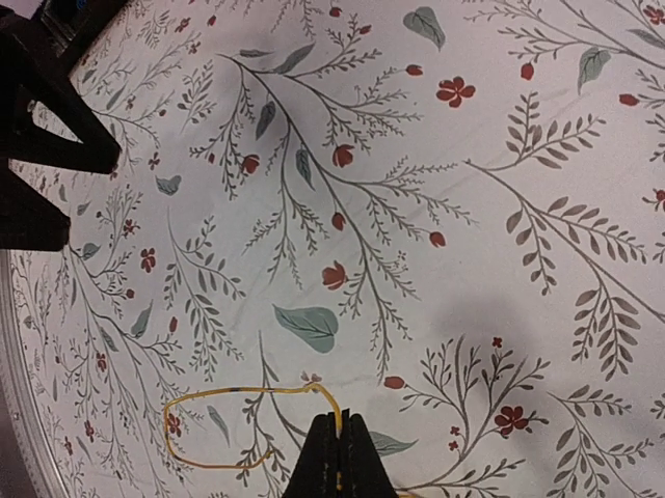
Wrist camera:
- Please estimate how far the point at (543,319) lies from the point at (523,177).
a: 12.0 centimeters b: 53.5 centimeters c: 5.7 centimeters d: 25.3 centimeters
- c
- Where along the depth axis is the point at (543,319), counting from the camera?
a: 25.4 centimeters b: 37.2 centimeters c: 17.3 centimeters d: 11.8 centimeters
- d
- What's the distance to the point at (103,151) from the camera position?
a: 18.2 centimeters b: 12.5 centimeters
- b
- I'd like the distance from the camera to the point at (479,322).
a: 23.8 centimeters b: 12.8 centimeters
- b
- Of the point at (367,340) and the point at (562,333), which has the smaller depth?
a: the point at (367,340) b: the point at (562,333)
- b
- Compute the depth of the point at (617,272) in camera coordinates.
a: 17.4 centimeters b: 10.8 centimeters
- b
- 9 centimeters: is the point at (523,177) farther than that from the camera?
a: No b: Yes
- b
